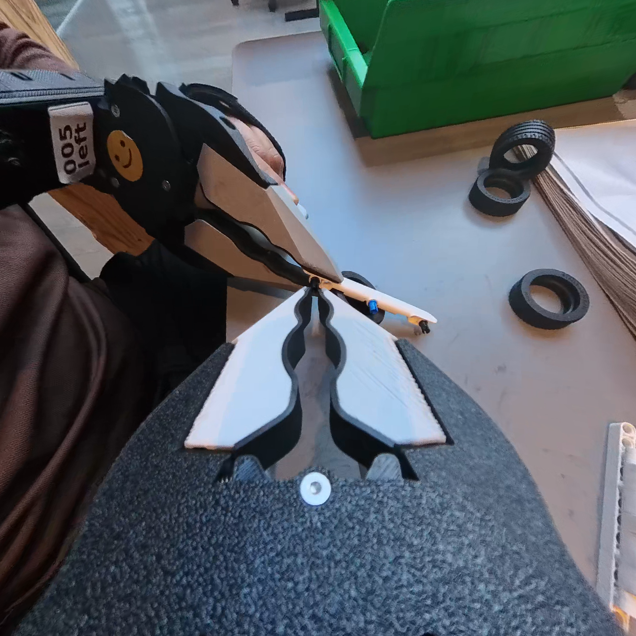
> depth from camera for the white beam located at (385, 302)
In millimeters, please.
approx. 165 millimetres
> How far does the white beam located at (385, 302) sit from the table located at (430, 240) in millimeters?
approx. 95 millimetres
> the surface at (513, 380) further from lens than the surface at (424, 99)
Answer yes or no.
no
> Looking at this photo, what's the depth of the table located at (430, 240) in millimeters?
approx. 223 millimetres
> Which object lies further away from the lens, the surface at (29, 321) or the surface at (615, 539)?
the surface at (29, 321)
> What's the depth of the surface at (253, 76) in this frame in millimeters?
approx. 349 millimetres
